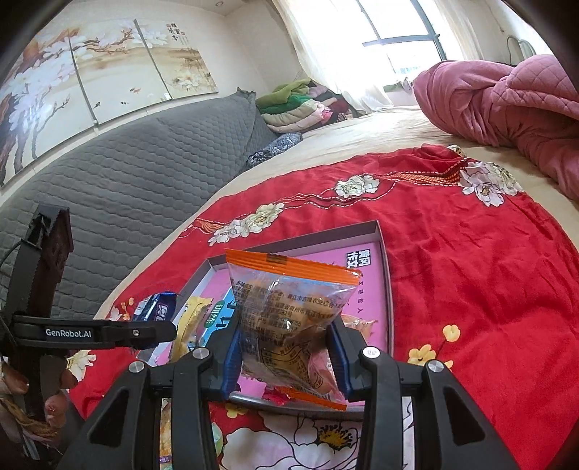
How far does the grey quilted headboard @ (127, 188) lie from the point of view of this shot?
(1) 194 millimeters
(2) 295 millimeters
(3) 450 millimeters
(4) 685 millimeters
(4) 685 millimeters
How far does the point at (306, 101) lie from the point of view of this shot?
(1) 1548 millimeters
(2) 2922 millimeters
(1) 1548 millimeters
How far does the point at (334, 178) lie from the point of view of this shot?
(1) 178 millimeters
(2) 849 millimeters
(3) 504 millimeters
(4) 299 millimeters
(3) 504 millimeters
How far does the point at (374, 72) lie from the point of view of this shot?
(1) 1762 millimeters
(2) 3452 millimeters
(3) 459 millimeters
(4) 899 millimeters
(1) 1762 millimeters
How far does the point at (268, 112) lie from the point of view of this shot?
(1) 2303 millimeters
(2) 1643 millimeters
(2) 1643 millimeters
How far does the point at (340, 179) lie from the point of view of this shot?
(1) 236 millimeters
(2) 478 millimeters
(2) 478 millimeters
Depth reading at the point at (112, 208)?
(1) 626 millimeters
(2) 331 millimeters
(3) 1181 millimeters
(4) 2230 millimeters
(1) 626 millimeters
